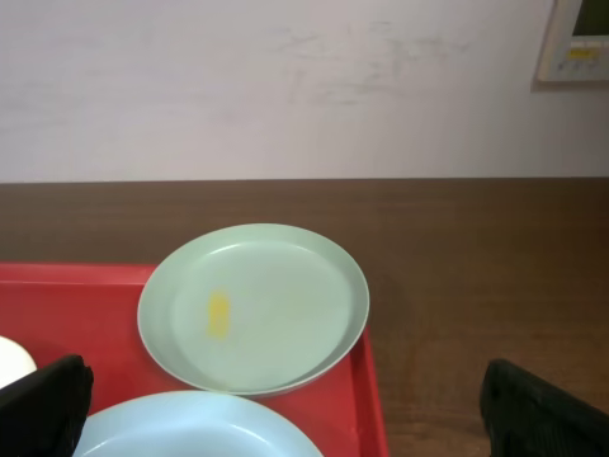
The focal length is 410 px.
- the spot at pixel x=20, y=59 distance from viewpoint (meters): 0.525
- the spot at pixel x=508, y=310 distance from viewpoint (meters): 0.368
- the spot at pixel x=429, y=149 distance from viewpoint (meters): 0.607
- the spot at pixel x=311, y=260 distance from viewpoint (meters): 0.388
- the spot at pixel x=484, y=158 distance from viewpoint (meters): 0.616
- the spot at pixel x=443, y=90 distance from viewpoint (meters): 0.566
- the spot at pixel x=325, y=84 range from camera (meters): 0.557
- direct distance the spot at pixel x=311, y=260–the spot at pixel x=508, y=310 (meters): 0.178
